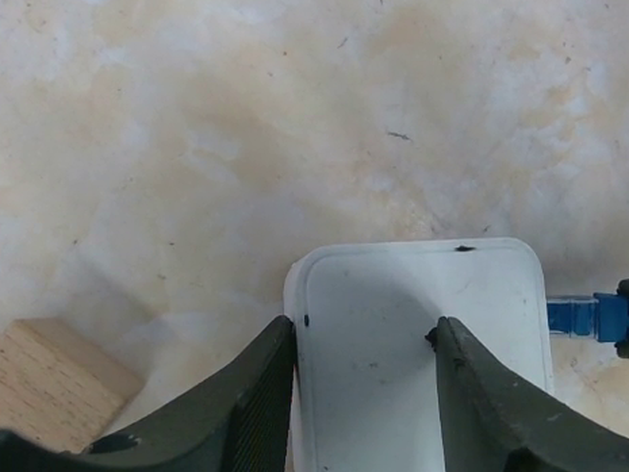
Depth to the spot at pixel 609,273, please. Tell me briefly.
Answer: Roughly 18.3 cm from the viewpoint.
Judging by depth only, is the spot at pixel 156,133 nearer to the viewer than the spot at pixel 407,345?
Answer: no
From the camera, how far is the spot at pixel 624,53? Tell me briefly.
Answer: It's roughly 19.4 cm from the lens.
camera to the spot at pixel 440,84 distance pls
Tell me briefly.
Answer: 18.3 cm, roughly.
From the camera, how far is the spot at pixel 46,20? Tell me briefly.
Answer: The camera is 16.9 cm from the spot at pixel 46,20.
Find the real distance, not the image one, between the spot at pixel 156,133 and the spot at pixel 440,84. Tell me briefly.
Answer: Just about 8.7 cm.
